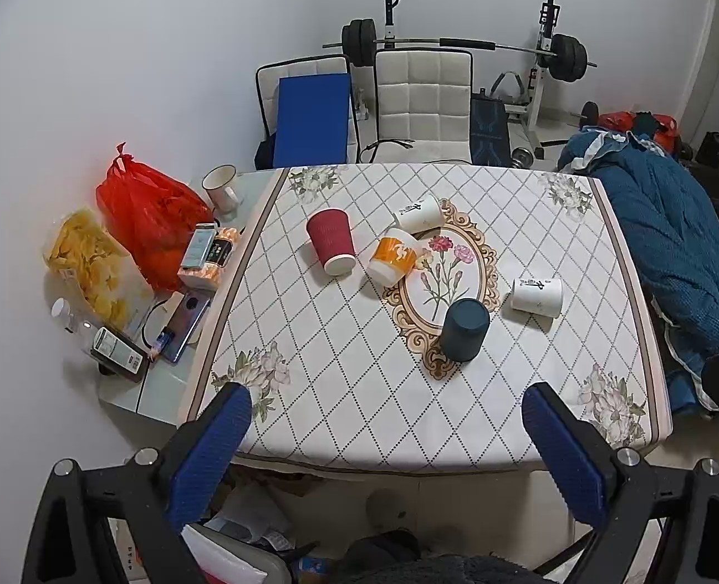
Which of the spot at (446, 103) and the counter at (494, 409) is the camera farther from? The spot at (446, 103).
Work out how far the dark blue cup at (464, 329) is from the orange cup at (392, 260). 0.190 m.
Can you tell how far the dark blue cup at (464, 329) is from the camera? 0.459 m.
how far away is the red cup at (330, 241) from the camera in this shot 0.628 m.
